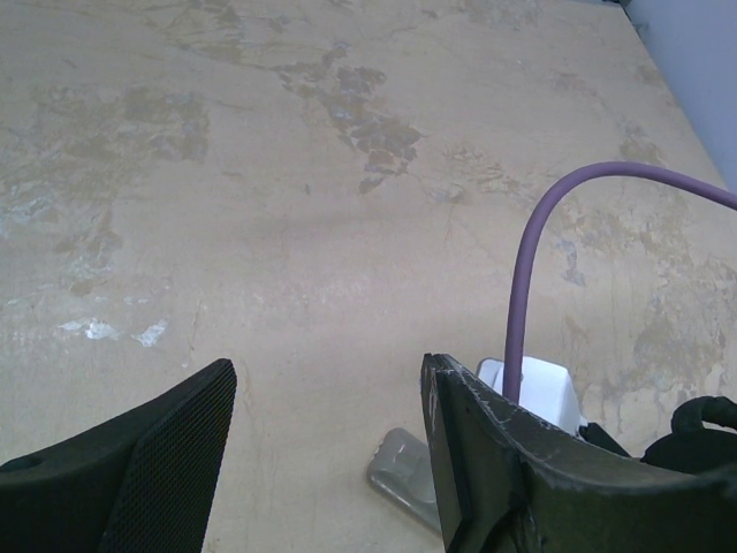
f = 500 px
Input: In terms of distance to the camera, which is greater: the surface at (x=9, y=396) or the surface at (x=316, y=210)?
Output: surface at (x=316, y=210)
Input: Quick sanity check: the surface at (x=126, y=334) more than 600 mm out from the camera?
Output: No
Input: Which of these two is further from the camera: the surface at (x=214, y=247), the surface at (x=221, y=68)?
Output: surface at (x=221, y=68)
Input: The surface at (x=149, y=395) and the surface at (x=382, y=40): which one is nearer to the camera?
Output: surface at (x=149, y=395)
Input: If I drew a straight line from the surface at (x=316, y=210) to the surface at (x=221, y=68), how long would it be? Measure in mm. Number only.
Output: 181
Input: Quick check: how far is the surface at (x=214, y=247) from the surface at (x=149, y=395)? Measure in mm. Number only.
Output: 130
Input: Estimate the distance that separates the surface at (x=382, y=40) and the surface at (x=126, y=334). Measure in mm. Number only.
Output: 447
